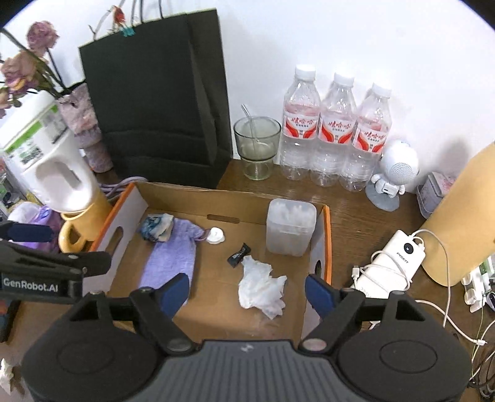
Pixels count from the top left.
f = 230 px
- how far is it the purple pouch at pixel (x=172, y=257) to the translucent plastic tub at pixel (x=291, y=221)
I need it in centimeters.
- 18.1 cm
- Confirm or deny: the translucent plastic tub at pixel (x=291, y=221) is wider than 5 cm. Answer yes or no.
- Yes
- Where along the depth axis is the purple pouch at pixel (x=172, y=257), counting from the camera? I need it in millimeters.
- 332 mm
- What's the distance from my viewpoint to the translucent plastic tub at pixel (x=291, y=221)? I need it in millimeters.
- 299 mm
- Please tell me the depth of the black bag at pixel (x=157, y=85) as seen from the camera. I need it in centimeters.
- 28.5 cm
